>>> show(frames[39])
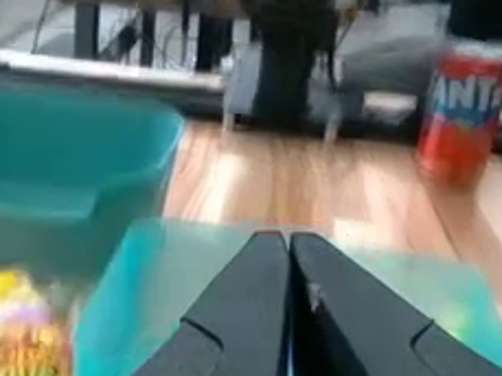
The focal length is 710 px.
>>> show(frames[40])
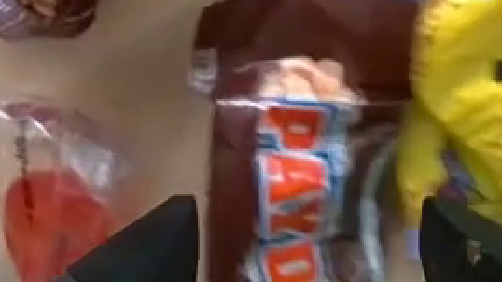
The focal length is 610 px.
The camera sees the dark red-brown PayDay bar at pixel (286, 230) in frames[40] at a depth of 0.11 m.
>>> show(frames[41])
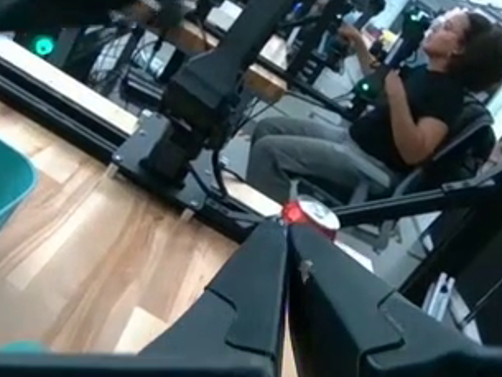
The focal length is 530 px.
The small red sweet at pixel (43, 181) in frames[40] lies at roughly 0.12 m from the camera.
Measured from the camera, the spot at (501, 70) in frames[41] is 2.04 m away.
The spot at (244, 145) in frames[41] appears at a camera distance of 2.69 m.
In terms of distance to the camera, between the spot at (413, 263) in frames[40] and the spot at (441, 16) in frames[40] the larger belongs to the spot at (413, 263) in frames[40].
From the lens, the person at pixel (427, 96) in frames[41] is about 2.02 m away.
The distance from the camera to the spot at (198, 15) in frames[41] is 1.72 m.
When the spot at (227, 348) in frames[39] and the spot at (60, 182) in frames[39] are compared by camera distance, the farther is the spot at (60, 182) in frames[39].
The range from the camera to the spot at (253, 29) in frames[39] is 0.73 m.
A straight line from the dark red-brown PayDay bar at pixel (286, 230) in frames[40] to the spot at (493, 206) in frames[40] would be 0.04 m long.
